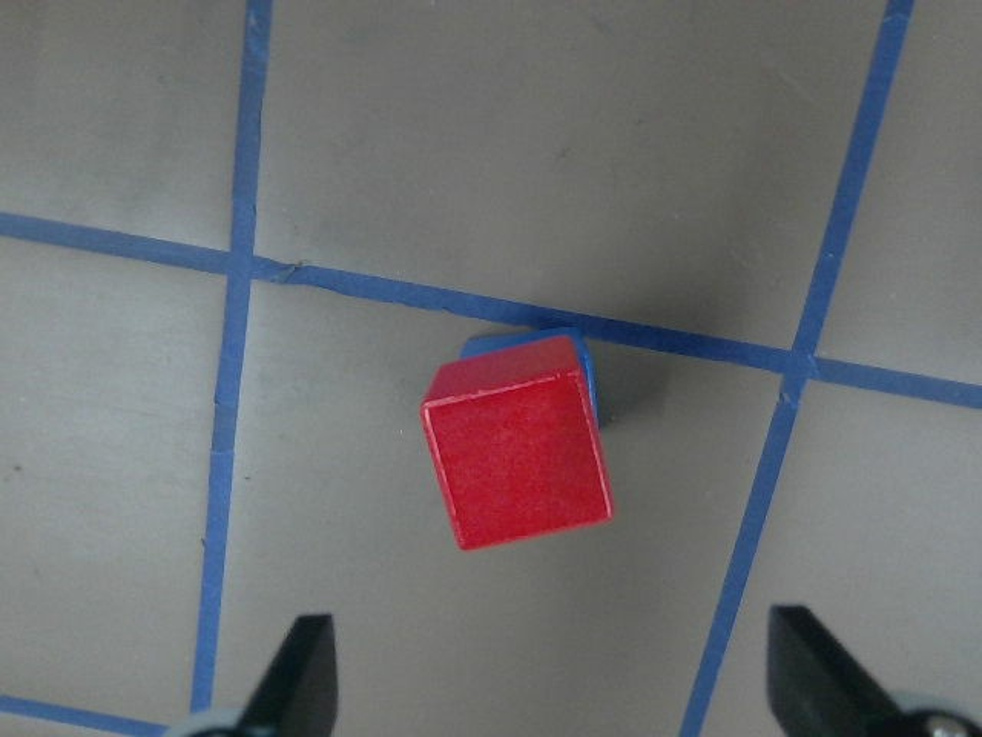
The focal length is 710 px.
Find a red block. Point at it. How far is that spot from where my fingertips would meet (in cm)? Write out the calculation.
Where the fingertips would meet: pixel (546, 625), depth: about 16.0 cm
Red block: pixel (510, 423), depth: about 20.8 cm
Ahead = object depth - fingertip depth = 20.8 - 16.0 = 4.8 cm
Right of the fingertips: about -0.7 cm
Down from the fingertips: about -4.2 cm
Total distance = sqrt(ahead^2 + right^2 + down^2) = sqrt(4.8^2 + (-0.7)^2 + (-4.2)^2) = 6.4 cm
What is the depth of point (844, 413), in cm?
30.1
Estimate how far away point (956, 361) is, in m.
0.294
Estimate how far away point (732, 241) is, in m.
0.285
